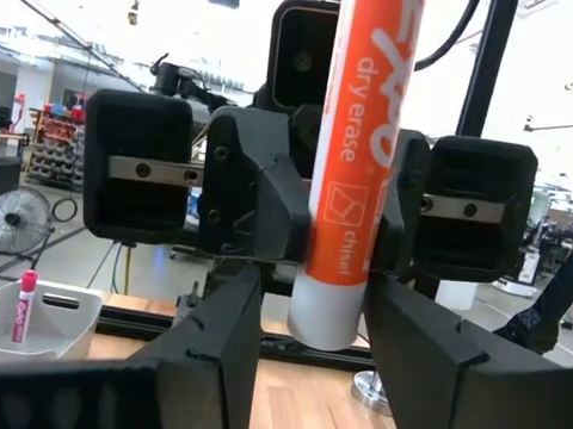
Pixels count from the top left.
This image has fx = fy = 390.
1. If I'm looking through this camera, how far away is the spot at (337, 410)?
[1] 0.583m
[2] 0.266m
[1]
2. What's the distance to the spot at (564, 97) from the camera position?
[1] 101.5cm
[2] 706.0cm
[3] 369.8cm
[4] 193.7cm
[3]
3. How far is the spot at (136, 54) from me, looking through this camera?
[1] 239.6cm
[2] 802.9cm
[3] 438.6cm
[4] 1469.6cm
[3]
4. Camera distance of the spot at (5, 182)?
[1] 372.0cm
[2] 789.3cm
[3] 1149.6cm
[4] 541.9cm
[1]
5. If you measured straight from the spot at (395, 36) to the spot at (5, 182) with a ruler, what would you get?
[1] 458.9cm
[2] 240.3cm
[1]
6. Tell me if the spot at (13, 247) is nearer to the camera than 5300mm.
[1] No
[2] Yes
[2]
